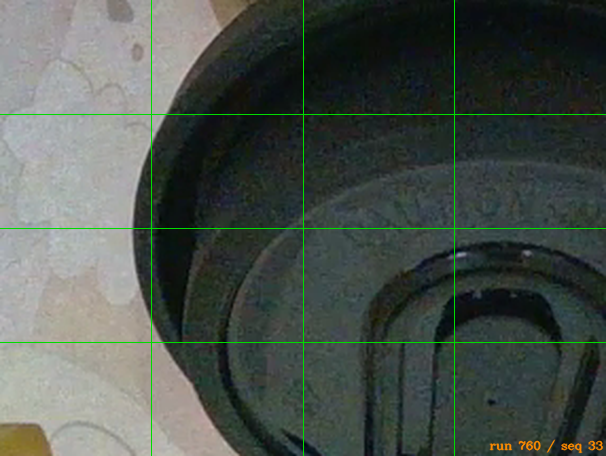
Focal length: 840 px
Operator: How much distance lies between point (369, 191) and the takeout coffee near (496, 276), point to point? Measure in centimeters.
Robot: 1.6 centimeters
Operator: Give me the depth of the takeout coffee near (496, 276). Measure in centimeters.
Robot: 8.5 centimeters
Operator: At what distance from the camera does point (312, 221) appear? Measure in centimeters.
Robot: 8.6 centimeters
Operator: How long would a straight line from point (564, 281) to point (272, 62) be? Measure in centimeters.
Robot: 4.0 centimeters
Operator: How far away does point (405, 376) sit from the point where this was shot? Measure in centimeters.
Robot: 9.6 centimeters
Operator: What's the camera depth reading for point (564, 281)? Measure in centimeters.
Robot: 8.4 centimeters
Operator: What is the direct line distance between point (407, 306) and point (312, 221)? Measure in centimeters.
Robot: 1.4 centimeters
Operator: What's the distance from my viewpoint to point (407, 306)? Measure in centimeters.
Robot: 8.9 centimeters
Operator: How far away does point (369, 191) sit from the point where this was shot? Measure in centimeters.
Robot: 8.2 centimeters
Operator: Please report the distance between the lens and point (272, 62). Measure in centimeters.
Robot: 9.5 centimeters
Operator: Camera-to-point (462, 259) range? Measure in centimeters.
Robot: 8.5 centimeters
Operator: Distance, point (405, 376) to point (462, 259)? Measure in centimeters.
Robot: 1.8 centimeters
